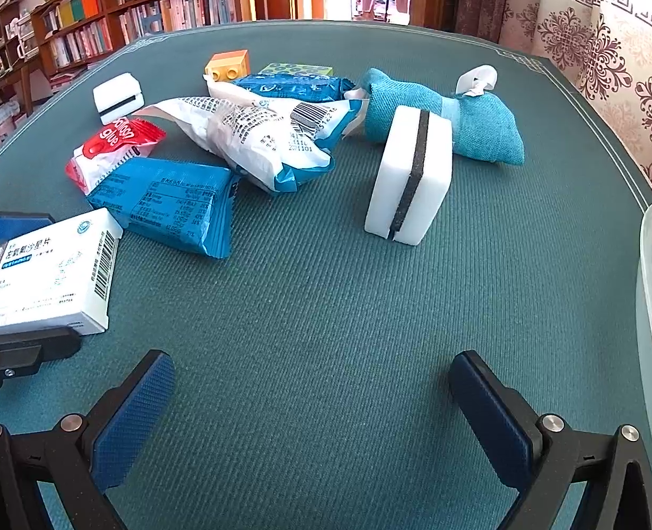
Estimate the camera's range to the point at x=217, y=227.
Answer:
5.5 inches.
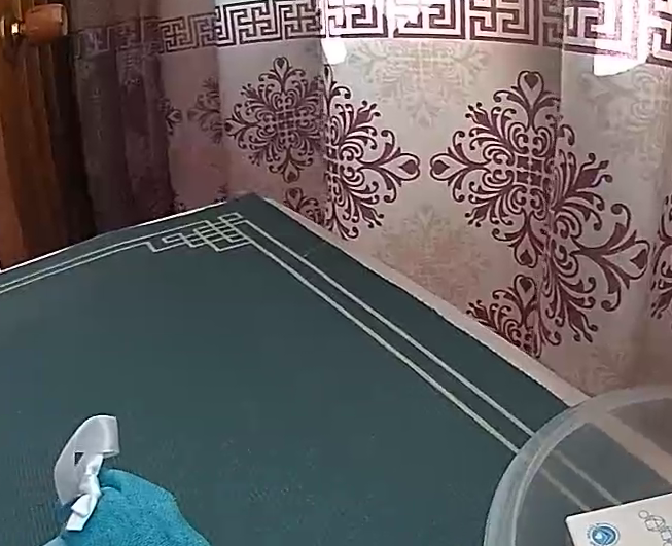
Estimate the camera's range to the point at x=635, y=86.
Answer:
9.9 inches.
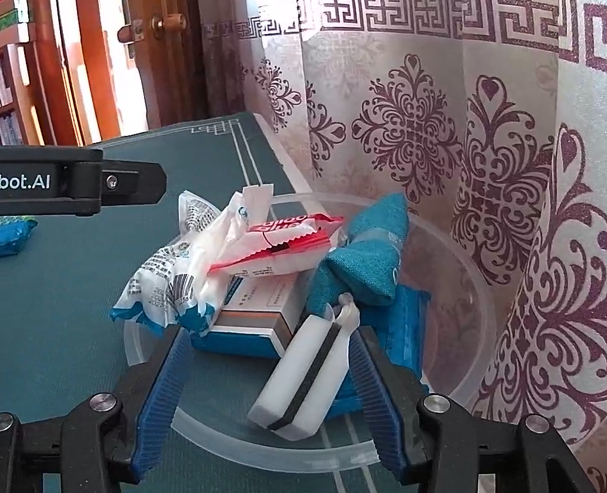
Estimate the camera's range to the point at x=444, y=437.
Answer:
2.6 inches.
